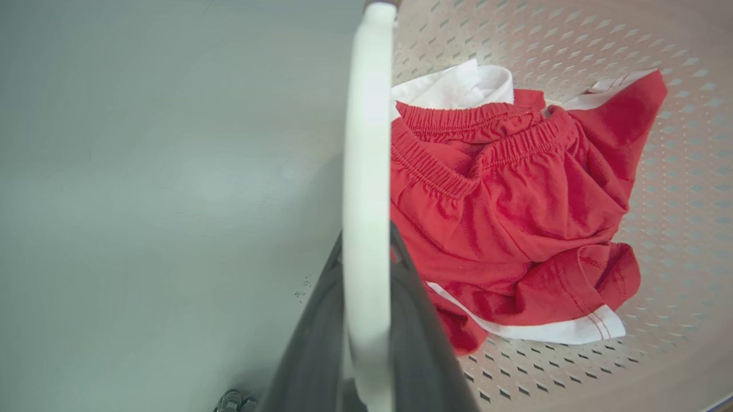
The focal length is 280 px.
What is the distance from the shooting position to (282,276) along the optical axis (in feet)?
0.752

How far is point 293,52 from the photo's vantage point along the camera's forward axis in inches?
8.78

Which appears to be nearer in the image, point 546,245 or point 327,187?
point 546,245

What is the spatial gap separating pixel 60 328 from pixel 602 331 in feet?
1.277

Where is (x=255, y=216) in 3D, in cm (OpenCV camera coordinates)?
(-8.8, -0.4, 22.1)

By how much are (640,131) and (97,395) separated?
0.461 m

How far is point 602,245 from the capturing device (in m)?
0.203

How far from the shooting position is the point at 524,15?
15.8 cm

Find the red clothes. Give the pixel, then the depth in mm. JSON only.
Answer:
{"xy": [504, 206], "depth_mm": 191}

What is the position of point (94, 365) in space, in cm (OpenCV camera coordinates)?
(-20.1, 10.7, 19.5)

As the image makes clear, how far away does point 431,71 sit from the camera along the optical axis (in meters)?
0.191

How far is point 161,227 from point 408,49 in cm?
21.2

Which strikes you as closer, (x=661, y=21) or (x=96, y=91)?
(x=661, y=21)

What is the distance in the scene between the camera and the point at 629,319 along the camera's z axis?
8.47 inches

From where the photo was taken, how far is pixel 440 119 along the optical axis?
0.193 m

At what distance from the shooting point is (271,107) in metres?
0.222

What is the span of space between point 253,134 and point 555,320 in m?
0.271
